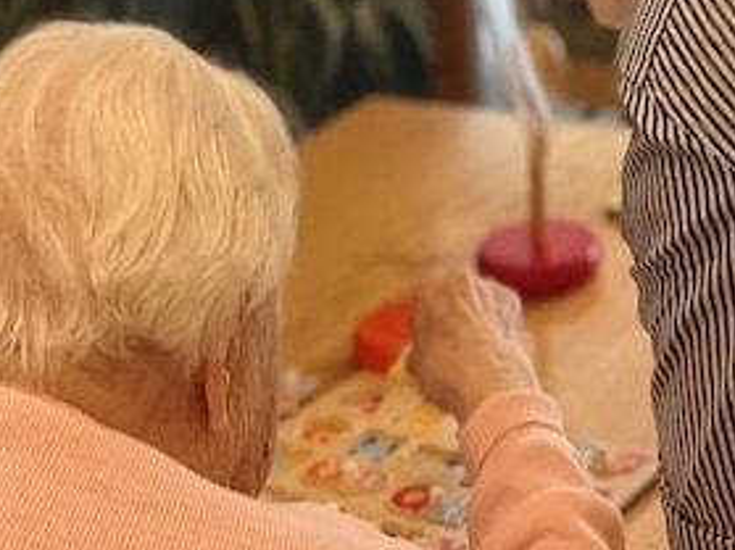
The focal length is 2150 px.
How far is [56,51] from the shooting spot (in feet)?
3.60

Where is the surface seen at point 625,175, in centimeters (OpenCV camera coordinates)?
(14, -5, 113)

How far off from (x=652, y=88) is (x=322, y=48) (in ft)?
5.18

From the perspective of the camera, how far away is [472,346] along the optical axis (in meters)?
1.44

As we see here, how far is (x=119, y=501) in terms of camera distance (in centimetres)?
101

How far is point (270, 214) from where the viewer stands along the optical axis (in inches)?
43.6

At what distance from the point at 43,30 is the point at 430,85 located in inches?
69.3

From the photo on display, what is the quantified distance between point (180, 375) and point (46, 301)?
0.27 ft

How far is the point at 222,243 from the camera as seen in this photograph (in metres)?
1.08

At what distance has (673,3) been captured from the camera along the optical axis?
102cm

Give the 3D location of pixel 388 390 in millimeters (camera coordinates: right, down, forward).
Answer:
(18, 96, 1792)

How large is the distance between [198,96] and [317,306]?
2.96 feet

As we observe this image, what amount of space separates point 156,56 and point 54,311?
0.45 ft

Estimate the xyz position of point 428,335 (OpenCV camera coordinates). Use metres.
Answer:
(0.04, 0.04, 1.48)

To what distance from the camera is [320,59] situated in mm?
2593

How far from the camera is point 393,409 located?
175 centimetres

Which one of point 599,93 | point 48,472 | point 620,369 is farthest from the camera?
point 599,93

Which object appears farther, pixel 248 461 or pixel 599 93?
pixel 599 93

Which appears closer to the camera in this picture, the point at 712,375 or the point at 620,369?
the point at 712,375

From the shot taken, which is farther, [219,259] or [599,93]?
[599,93]

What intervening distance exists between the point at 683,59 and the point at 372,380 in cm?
83

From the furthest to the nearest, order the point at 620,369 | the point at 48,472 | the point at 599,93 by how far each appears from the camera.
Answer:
1. the point at 599,93
2. the point at 620,369
3. the point at 48,472

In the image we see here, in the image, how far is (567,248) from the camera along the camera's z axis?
2.00 meters
